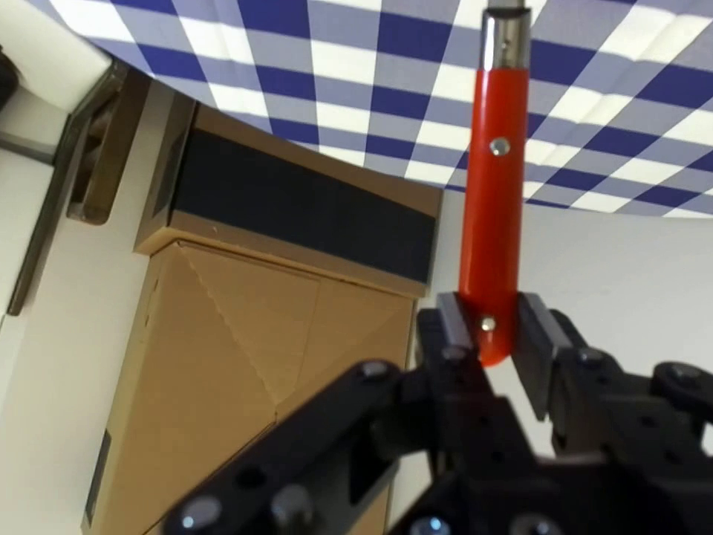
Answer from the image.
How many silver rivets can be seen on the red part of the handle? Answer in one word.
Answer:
Two
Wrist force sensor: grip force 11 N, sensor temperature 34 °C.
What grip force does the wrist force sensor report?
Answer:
The sensor reports a grip force of 11 N.
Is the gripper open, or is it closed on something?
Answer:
Closed on a handle
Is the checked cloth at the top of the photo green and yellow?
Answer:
No
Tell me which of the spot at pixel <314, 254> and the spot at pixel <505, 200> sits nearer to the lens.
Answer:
The spot at pixel <505, 200>.
